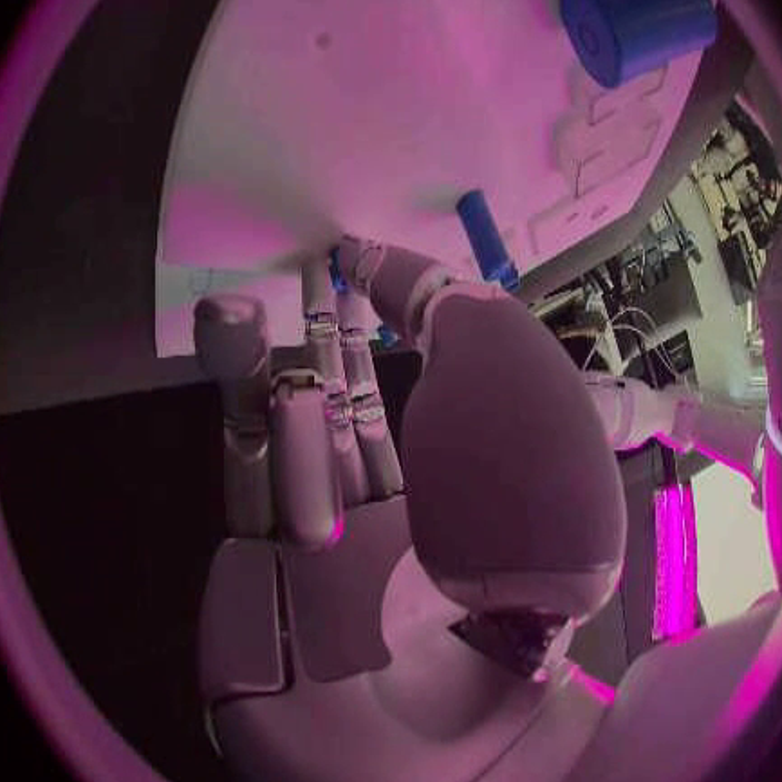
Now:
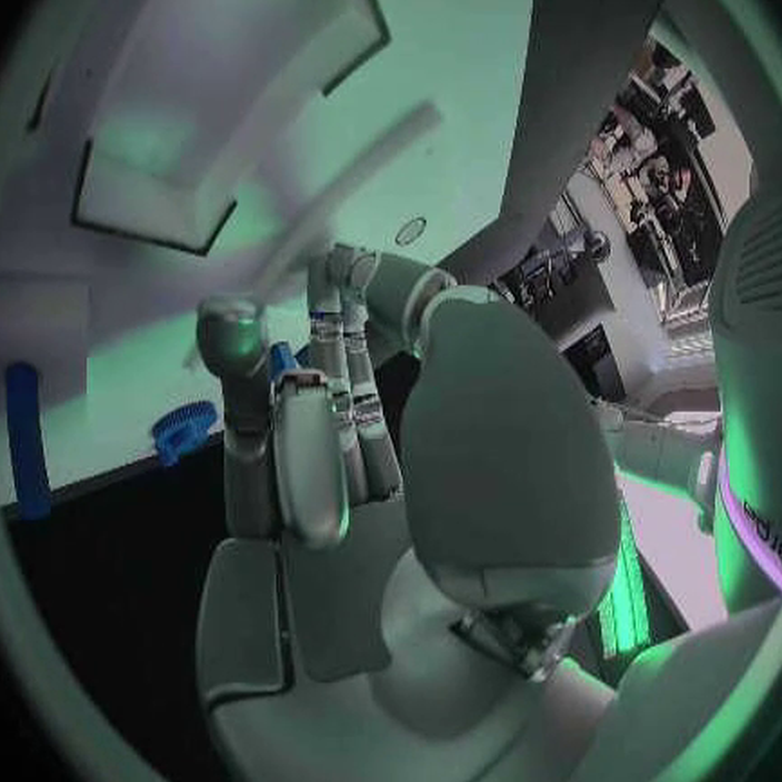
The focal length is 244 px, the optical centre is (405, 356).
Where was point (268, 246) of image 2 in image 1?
[555, 204]
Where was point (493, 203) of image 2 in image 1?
[628, 203]
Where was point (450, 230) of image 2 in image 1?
[605, 217]
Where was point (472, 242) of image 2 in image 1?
[606, 227]
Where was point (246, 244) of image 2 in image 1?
[551, 200]
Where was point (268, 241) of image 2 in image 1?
[557, 202]
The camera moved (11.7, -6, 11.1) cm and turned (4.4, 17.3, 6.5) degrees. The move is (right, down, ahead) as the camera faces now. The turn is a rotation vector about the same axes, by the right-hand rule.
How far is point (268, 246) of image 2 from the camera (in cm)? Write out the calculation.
Match in image 1: (555, 204)
Lens distortion: too large to triangulate
Depth by eye ≈ 9.1 cm
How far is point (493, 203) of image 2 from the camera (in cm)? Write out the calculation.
Match in image 1: (628, 203)
Lens distortion: too large to triangulate
Depth by eye ≈ 18.8 cm
